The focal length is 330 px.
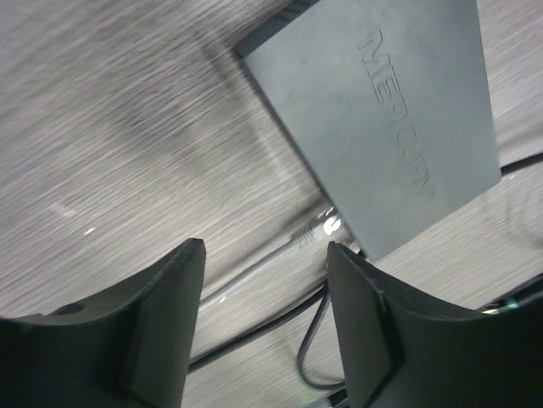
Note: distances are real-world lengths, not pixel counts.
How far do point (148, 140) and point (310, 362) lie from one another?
26.4cm

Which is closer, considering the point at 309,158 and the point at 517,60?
the point at 309,158

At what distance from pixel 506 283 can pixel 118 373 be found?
0.404 metres

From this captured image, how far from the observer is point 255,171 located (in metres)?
0.188

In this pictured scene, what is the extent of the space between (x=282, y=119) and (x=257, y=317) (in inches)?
6.66

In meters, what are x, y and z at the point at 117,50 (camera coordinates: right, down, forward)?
(-0.064, -0.064, 0.137)

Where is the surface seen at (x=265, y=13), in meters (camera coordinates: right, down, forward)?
(-0.003, -0.085, 0.145)

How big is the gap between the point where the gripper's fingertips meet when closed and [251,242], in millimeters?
68

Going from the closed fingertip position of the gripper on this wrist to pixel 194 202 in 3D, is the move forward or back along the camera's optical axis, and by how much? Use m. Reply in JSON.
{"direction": "forward", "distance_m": 0.038}

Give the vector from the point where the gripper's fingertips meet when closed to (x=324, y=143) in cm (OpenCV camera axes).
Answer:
(2.9, -4.8, 1.2)

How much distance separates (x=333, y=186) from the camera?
0.177 meters

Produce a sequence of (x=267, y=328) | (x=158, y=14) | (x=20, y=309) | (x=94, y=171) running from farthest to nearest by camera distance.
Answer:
1. (x=267, y=328)
2. (x=20, y=309)
3. (x=94, y=171)
4. (x=158, y=14)

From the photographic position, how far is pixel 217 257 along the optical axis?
0.215 metres

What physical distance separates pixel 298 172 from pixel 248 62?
79 mm

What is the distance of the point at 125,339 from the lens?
0.215ft

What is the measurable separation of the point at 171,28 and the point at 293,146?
0.083 m

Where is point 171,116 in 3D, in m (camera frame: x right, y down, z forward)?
(-0.048, -0.043, 0.158)

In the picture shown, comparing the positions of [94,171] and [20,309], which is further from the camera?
[20,309]

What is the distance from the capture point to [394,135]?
0.559 ft

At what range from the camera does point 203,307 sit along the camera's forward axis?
0.775 feet

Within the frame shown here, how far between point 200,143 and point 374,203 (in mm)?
102

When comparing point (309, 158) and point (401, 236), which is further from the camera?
point (401, 236)

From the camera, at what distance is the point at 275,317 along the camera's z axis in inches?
10.53

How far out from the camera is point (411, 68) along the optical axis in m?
0.153

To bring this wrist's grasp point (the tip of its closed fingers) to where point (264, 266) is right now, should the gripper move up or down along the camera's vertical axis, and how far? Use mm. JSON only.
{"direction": "down", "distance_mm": 24}

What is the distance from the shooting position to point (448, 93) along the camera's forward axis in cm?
16.5

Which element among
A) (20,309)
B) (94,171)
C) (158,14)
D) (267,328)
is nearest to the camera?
(158,14)
